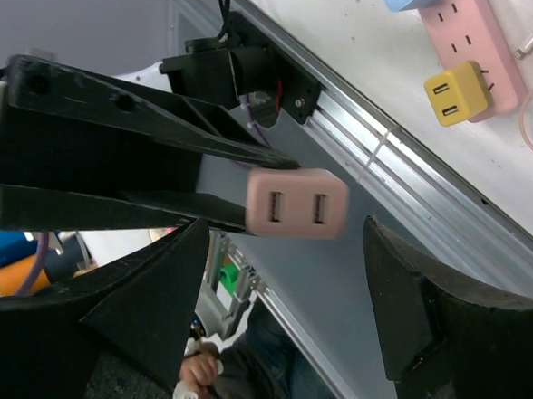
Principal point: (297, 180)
> Measured from the gripper fingertips, where does the pink power strip sit? Use centimetres and the camera axes x forward, y right, z up, and give x, y, z.
(13.2, 13.7, 14.2)
> from the fingertips to the yellow plug, what's the x, y, z offset in centimetres? axes are x forward, y right, z up.
(11.0, 12.3, 8.3)
